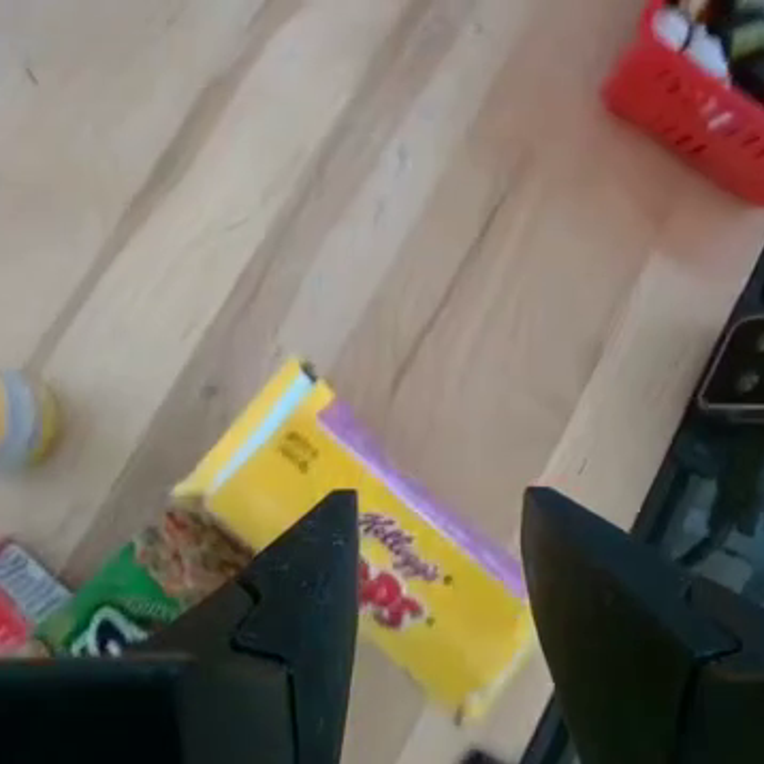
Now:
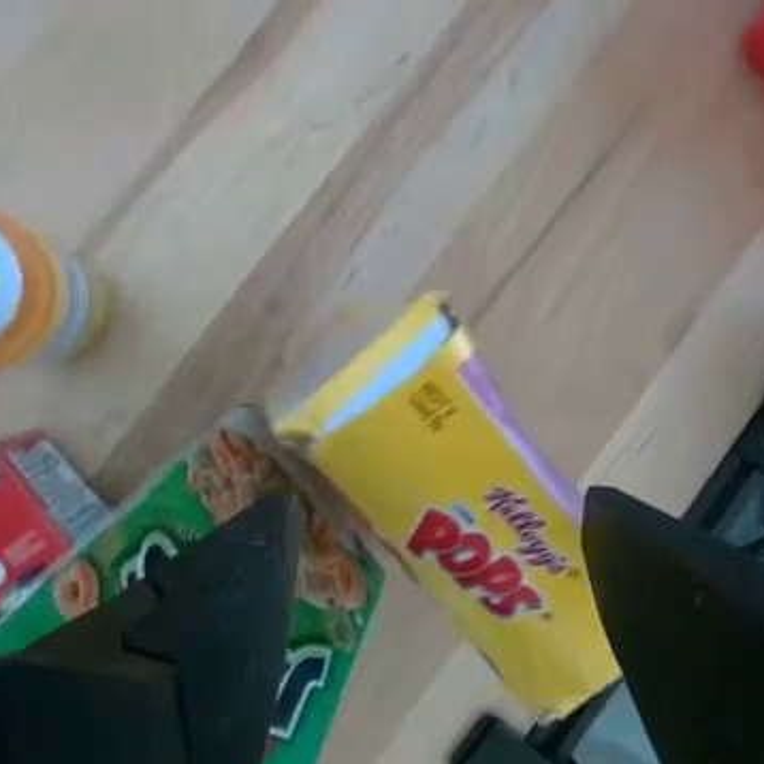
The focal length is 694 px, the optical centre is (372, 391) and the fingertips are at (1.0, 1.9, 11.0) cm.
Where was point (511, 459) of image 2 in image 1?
[375, 487]
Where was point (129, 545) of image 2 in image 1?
[78, 622]
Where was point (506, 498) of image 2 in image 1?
[376, 521]
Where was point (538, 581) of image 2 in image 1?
[416, 590]
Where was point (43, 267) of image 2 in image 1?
out of view
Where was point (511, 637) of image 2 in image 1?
[404, 646]
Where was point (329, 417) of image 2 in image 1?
[216, 476]
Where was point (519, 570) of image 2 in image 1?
[398, 583]
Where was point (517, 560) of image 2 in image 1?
[394, 574]
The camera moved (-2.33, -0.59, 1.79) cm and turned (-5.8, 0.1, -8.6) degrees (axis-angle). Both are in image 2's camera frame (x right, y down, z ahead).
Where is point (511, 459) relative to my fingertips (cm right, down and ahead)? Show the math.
Same point in image 1: (375, 487)
Lens distortion: small
With the camera's turn undone = (375, 487) rotated by (5.8, -0.1, 8.6) degrees = (365, 416)
Parallax in x = 365 - 511 = -146 px
Pixels from centre = 365 - 372 = -7 px
Depth = (focal length * move right - pixels from centre * move ahead) / parallax = (694 * (-2.33) - (-7) * 1.79) / (-146) = (-1617.02 - (-12.53)) / (-146) = -1604.49 / (-146) = 11.0 cm
Right of the camera = (x - centre x) * depth / focal length = (511 - 372) * 11.0 / 694 = 2.2 cm
Down from the camera = (y - centre y) * depth / focal length = (459 - 391) * 11.0 / 694 = 1.1 cm
From the fingertips = (right, down, depth) - fingertips = (2.2, 1.1, 11.0) - (1.0, 1.9, 11.0) = (1.2, -0.8, 0.0) cm
Would closing now pinch that exact spot? yes
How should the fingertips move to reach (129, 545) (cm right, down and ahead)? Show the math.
Same point in image 1: (78, 622)
Lens distortion: small
With the camera's turn undone = (78, 622) rotated by (5.8, -0.1, 8.6) degrees = (59, 502)
Parallax in x = 59 - 129 = -70 px
Pixels from centre = 59 - 372 = -313 px
Depth = (focal length * move right - pixels from centre * move ahead) / parallax = (694 * (-2.33) - (-313) * 1.79) / (-70) = (-1617.02 - (-560.27)) / (-70) = -1056.75 / (-70) = 15.1 cm
Right of the camera = (x - centre x) * depth / focal length = (129 - 372) * 15.1 / 694 = -5.3 cm
Down from the camera = (y - centre y) * depth / focal length = (545 - 391) * 15.1 / 694 = 3.4 cm
From the fingertips = (right, down, depth) - fingertips = (-5.3, 3.4, 15.1) - (1.0, 1.9, 11.0) = (-6.3, 1.5, 4.1) cm
Would closing now pinch that exact spot? no
